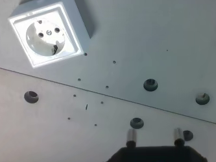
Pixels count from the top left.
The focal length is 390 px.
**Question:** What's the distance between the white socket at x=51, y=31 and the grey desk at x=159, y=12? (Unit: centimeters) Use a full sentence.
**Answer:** The actual distance between the white socket at x=51, y=31 and the grey desk at x=159, y=12 is close to 12.3 cm.

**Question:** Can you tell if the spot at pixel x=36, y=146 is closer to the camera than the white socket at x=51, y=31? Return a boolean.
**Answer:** False

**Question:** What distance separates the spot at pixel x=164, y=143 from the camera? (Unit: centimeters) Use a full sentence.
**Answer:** The spot at pixel x=164, y=143 appears at a camera distance of 53.3 cm.

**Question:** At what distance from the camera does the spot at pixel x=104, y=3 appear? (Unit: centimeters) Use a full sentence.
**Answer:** From the lens, the spot at pixel x=104, y=3 is about 45.0 cm away.

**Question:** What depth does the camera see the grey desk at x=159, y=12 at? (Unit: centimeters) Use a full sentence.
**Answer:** From the viewpoint of this photo, the grey desk at x=159, y=12 is 45.0 cm away.

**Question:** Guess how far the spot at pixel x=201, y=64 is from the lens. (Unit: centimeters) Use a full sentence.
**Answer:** The camera sees the spot at pixel x=201, y=64 at a depth of 47.5 cm.

